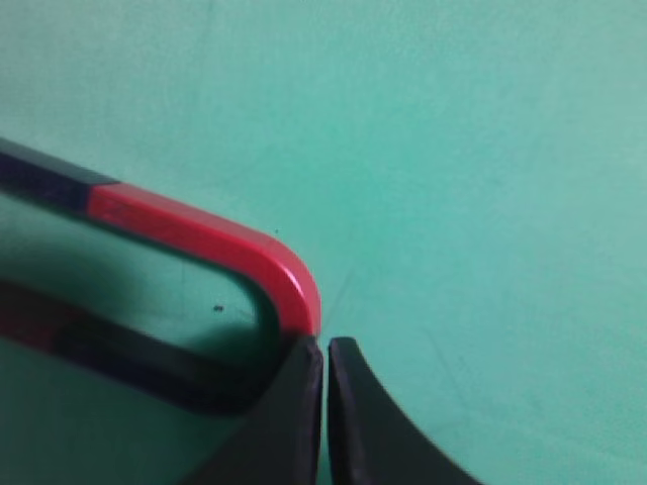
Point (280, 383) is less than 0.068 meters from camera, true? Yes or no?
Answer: no
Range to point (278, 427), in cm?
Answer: approx. 7.6 centimeters
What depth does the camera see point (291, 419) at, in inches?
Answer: approx. 3.1 inches
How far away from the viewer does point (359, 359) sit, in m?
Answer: approx. 0.101 meters
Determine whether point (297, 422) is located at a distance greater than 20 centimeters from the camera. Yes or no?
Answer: no
